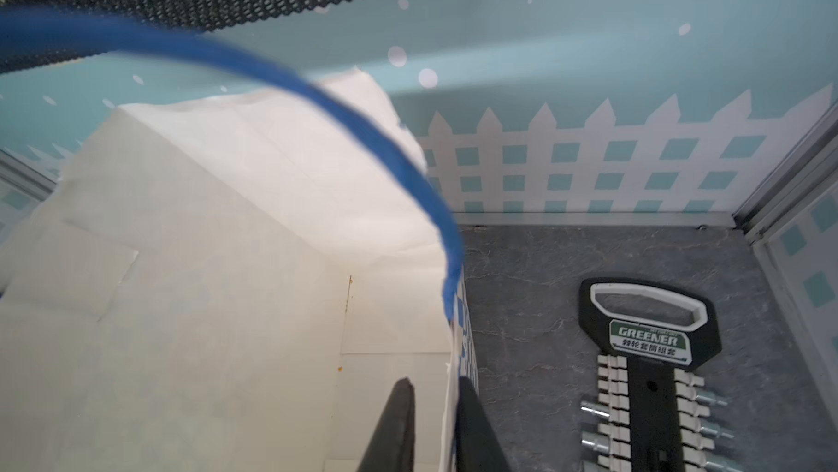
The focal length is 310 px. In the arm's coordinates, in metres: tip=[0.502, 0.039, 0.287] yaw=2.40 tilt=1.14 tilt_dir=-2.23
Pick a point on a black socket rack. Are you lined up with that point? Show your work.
Black socket rack: at (651, 391)
Going straight down, the gripper lands at: (480, 457)
Gap right in the picture ≈ 0.170 m
Gap up in the picture ≈ 0.044 m
Picture right, in the arm's axes = (cos(yaw), sin(yaw)) = (cos(2.40), sin(2.40)) = (-0.737, 0.675)
Picture up, in the arm's axes = (-sin(yaw), cos(yaw)) = (-0.675, -0.737)
Move = gap right × picture right + gap up × picture up = 0.170 × (-0.737, 0.675) + 0.044 × (-0.675, -0.737) = (-0.155, 0.082) m
New position = tip + move = (0.502, 0.039) + (-0.155, 0.082) = (0.347, 0.121) m
Distance to move = √((-0.155)² + 0.082²) = 0.175 m
Lined up (within 0.02 m)? 0.175 ≥ 0.02, so no
